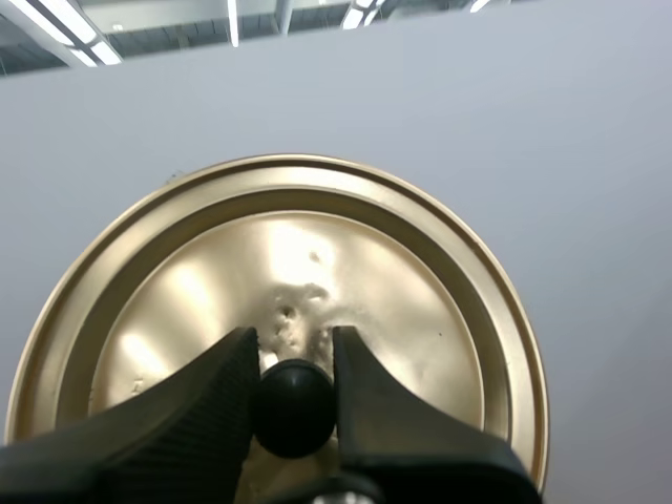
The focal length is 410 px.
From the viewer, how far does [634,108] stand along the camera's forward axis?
1.423ft

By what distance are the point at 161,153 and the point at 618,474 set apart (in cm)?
62.4

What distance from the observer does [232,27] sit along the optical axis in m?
2.738

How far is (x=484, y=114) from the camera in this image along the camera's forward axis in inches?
15.63

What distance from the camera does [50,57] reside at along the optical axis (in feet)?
9.327

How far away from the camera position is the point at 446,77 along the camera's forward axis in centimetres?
38.4

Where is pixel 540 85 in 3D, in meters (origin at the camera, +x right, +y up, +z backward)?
(0.197, 0.166, -0.406)

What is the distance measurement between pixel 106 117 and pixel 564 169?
0.435 meters

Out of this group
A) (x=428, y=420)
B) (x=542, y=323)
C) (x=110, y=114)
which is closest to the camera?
(x=428, y=420)

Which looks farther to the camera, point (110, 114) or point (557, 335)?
point (557, 335)

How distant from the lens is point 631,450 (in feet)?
1.623

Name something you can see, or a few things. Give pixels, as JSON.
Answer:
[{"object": "round golden lid", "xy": [404, 273]}]

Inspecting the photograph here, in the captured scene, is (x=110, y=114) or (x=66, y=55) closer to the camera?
(x=110, y=114)

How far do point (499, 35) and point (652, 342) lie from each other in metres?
0.397

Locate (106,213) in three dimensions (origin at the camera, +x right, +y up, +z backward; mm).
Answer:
(-197, 31, -337)

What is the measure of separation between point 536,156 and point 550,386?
25.7cm

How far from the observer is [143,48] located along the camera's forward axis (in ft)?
9.385

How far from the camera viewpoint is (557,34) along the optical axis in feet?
1.321
